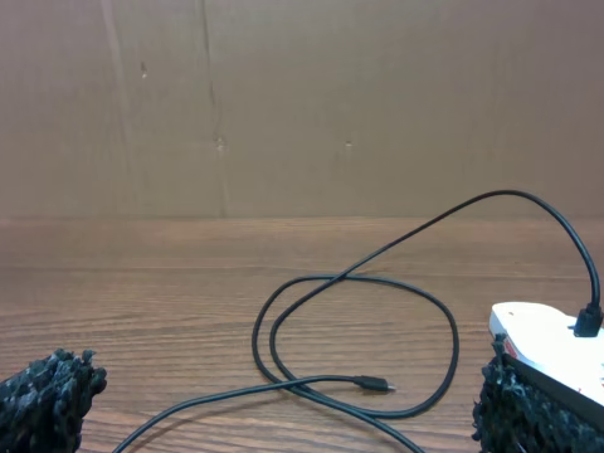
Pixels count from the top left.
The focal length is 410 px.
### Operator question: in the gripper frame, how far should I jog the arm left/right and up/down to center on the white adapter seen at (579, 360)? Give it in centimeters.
19.4 centimeters right and 12.5 centimeters down

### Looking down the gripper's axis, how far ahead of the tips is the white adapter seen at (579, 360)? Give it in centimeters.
~13.9 centimeters

